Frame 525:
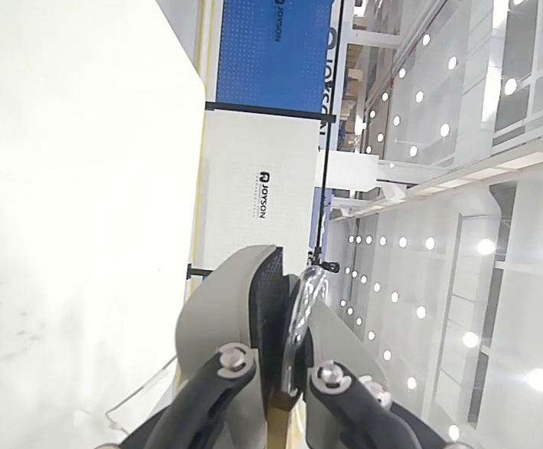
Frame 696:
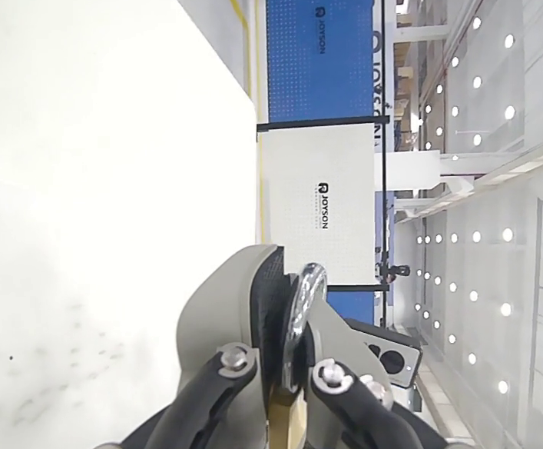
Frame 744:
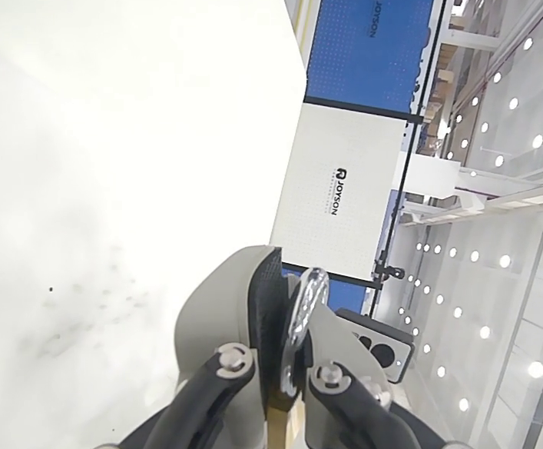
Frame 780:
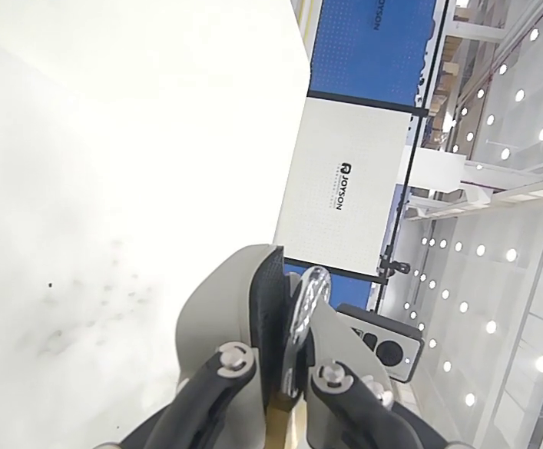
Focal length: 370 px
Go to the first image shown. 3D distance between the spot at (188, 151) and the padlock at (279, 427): 59cm
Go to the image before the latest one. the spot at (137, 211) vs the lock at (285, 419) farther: the spot at (137, 211)
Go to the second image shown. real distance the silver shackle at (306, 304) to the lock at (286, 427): 4cm
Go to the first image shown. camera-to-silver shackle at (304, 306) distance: 11cm
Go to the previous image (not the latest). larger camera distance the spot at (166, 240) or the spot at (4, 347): the spot at (166, 240)
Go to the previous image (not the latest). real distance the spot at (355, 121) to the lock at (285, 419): 315cm
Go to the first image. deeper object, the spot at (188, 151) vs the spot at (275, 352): the spot at (188, 151)
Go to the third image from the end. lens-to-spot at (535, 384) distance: 491cm
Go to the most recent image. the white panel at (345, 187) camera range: 307cm
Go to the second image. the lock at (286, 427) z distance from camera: 11cm
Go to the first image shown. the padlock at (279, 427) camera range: 12cm
